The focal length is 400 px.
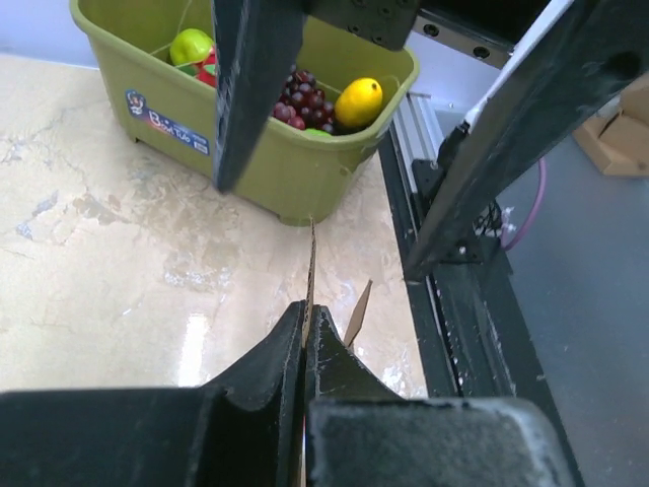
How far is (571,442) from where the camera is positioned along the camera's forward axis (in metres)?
0.43

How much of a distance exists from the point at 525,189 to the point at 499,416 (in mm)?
728

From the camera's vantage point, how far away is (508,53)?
13.5 centimetres

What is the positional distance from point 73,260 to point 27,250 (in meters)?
0.05

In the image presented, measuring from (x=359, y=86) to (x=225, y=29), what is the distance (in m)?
0.46

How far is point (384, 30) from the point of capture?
0.14m

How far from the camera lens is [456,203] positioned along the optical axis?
0.373 feet

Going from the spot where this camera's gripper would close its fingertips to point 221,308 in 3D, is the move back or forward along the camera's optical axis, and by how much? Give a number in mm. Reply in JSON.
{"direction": "forward", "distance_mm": 290}

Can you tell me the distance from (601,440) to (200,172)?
1.934 ft

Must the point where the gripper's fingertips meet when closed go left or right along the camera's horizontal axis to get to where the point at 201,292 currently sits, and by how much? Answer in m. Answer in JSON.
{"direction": "left", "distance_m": 0.138}

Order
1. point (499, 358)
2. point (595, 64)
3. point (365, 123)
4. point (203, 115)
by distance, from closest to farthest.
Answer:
point (595, 64)
point (203, 115)
point (499, 358)
point (365, 123)

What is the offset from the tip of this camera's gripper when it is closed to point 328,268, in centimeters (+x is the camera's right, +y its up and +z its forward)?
(0.4, -0.3, 35.3)

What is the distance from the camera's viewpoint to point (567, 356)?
49.2 centimetres

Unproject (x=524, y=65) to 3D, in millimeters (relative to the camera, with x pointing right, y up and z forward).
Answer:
(49, 46, 98)

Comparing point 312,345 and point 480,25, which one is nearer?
point 312,345

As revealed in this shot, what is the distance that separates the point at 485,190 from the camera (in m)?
0.11

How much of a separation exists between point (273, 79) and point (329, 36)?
0.52 m

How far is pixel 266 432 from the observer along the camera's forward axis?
0.05 meters

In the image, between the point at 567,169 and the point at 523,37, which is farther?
the point at 567,169

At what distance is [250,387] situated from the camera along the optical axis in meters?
0.07

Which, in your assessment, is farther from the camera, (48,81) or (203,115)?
(48,81)

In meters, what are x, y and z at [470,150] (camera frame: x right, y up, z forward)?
(0.042, 0.029, 0.118)

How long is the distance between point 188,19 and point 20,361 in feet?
1.69

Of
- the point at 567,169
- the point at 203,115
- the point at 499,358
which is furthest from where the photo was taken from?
the point at 567,169

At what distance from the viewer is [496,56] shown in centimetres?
14.0

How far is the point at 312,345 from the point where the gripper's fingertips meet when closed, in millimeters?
48

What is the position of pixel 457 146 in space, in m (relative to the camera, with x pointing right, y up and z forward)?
(0.153, 0.121, 0.476)
